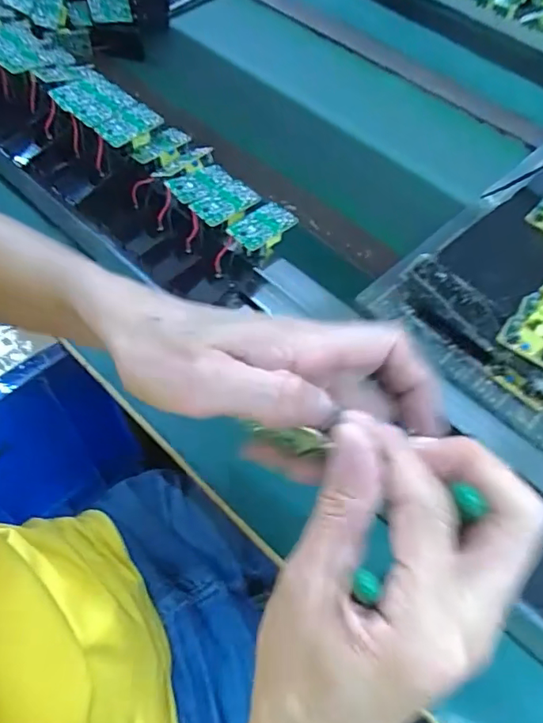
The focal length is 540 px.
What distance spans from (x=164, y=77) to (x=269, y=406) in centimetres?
81.2

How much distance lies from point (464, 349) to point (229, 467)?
25.7cm

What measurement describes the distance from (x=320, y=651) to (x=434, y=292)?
0.41 m

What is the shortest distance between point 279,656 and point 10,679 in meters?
0.25

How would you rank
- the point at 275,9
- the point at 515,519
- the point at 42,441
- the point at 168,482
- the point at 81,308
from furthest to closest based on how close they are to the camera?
1. the point at 275,9
2. the point at 42,441
3. the point at 168,482
4. the point at 81,308
5. the point at 515,519

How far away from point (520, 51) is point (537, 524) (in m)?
0.85

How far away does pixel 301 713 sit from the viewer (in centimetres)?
19.6

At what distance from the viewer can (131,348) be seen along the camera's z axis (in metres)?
0.24

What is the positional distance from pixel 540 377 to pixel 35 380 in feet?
1.63

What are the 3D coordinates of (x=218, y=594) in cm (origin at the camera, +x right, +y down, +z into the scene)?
(-5.2, 23.2, 53.3)

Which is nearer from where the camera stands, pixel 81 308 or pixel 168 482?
pixel 81 308

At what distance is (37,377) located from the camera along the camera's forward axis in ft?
1.83

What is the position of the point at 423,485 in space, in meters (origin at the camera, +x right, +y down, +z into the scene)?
(0.054, 0.044, 0.190)

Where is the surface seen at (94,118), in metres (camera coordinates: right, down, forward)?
(-0.182, -0.250, 0.550)

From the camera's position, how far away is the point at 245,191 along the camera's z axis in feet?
1.75

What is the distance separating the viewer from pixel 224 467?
1.628 ft

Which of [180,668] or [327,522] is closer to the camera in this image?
[327,522]

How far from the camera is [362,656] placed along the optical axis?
0.588 ft

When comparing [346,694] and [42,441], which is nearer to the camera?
[346,694]

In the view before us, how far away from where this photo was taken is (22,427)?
0.61m

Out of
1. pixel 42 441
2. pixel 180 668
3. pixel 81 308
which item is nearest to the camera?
pixel 81 308

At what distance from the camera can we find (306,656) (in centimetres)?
19.3

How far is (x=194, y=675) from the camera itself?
1.635 ft
